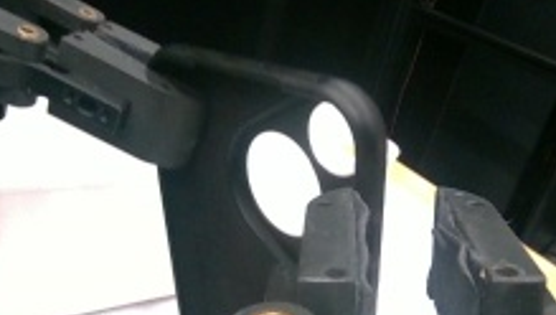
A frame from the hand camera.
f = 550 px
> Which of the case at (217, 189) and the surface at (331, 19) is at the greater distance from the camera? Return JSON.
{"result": "surface at (331, 19)"}
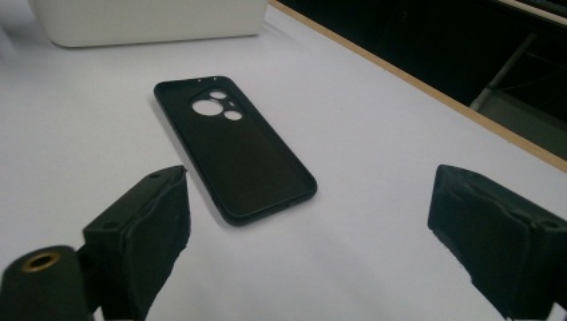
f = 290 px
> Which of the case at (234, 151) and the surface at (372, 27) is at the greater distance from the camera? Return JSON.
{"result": "surface at (372, 27)"}
